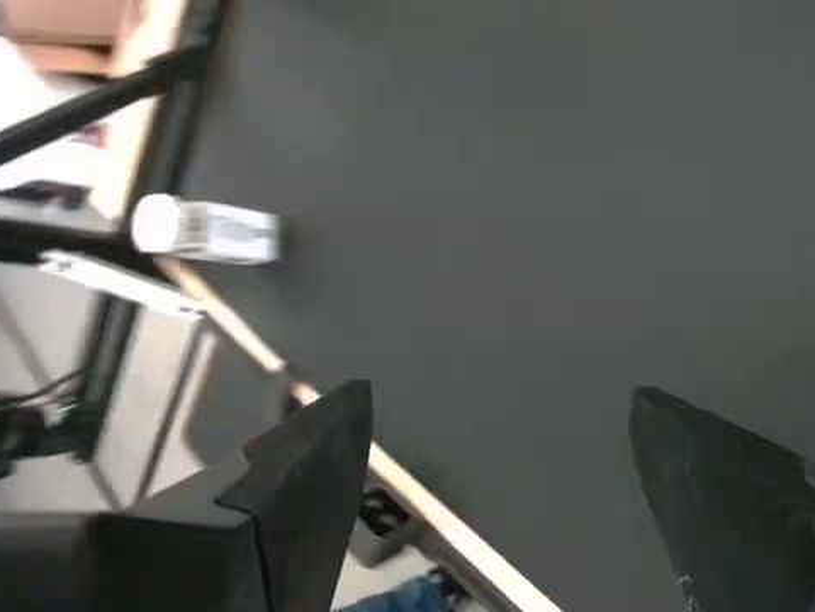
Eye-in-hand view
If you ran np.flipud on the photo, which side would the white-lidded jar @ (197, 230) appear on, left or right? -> left
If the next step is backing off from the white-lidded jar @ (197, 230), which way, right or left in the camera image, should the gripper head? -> right
